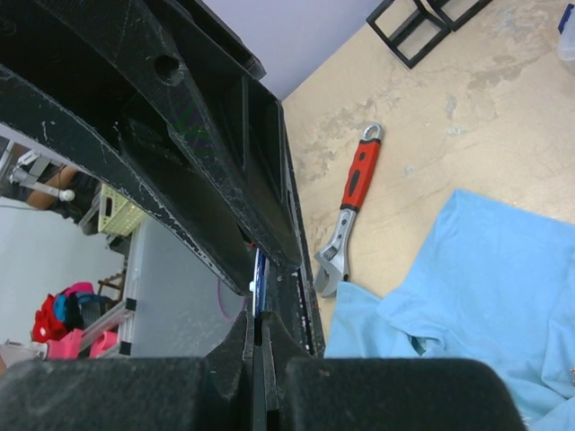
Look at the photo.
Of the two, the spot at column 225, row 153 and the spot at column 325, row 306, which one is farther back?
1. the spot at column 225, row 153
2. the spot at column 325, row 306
2

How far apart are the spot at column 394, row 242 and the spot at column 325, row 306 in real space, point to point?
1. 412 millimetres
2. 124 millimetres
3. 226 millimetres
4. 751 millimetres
2

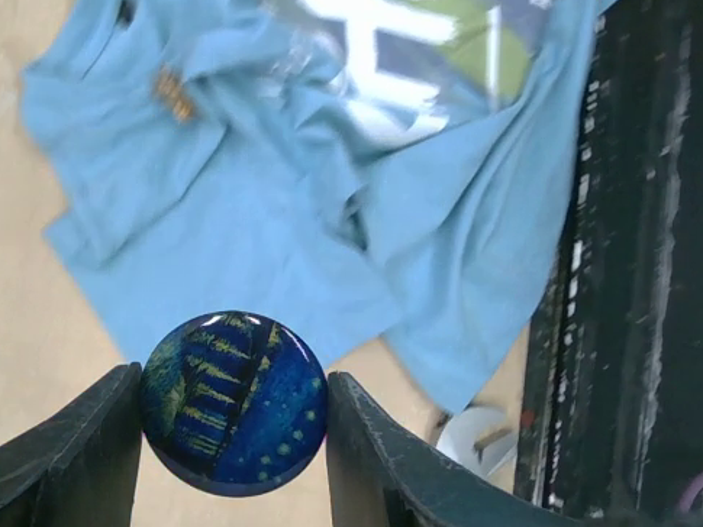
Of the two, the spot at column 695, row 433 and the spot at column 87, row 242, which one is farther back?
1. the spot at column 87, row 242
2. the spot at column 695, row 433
2

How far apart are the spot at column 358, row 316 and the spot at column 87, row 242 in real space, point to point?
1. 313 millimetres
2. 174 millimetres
2

